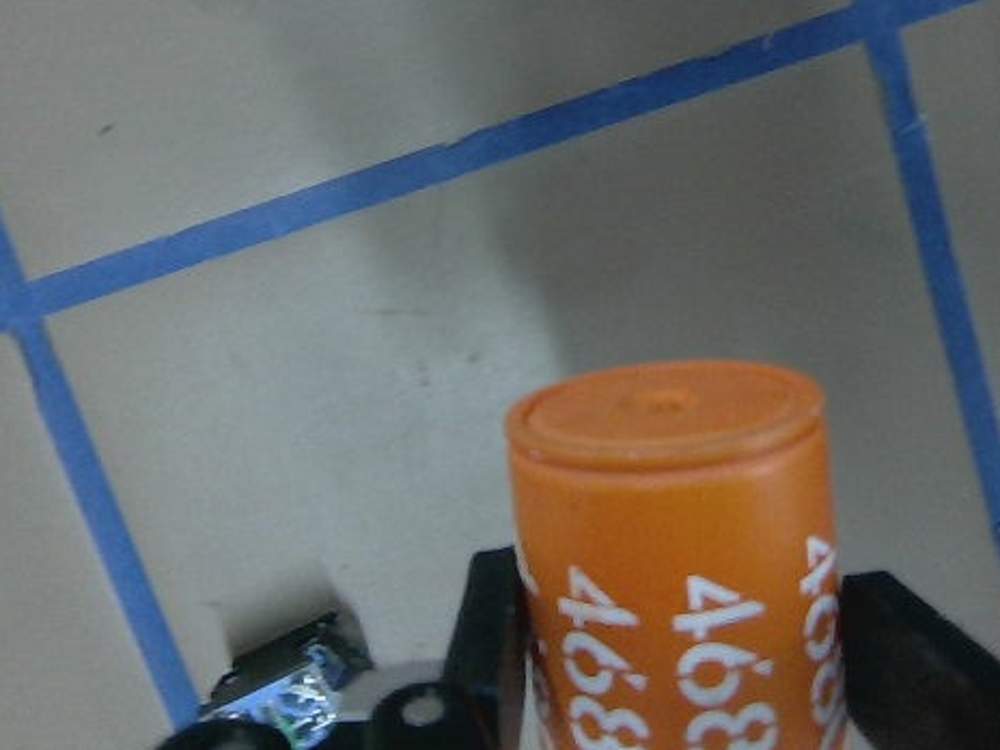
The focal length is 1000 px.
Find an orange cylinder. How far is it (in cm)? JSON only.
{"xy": [675, 518], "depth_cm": 12.1}
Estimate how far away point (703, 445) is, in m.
0.124
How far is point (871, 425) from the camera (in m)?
0.292
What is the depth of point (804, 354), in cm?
28.9
